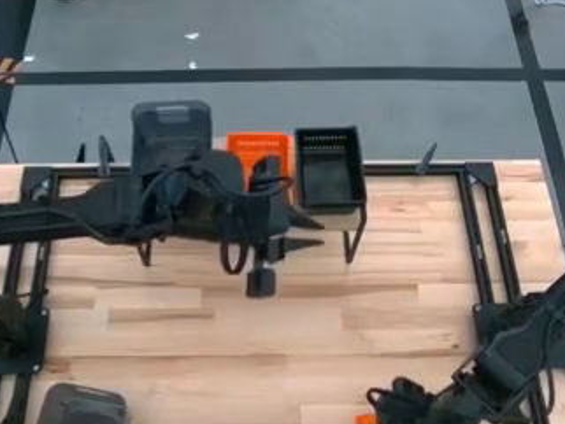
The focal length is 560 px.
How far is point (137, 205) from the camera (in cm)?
63.5
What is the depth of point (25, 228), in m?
0.632
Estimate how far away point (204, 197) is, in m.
0.603
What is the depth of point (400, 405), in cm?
77.4
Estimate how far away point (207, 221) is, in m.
0.667
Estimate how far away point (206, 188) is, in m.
0.590
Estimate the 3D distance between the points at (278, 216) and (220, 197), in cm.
7.5
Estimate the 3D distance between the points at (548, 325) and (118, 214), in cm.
53.2
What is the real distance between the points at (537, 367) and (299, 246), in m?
0.326
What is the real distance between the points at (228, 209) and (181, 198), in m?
0.071
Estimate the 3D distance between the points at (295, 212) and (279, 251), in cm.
6.1
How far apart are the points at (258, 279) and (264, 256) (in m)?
0.040
